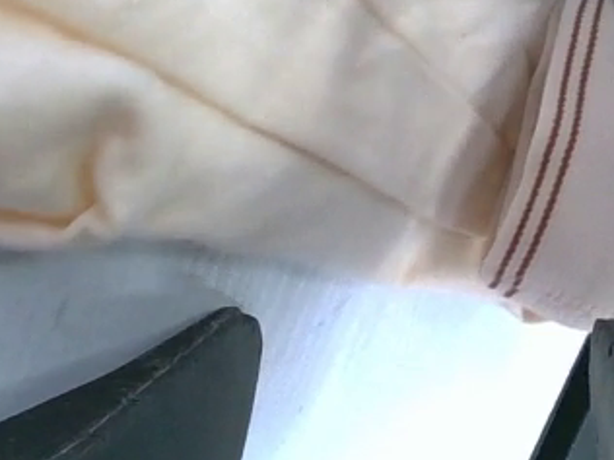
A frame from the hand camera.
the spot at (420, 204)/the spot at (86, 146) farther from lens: spot at (420, 204)
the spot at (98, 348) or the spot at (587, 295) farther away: spot at (587, 295)
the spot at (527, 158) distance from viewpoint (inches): 6.0
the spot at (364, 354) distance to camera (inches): 7.3
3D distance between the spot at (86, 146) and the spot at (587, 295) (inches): 3.8
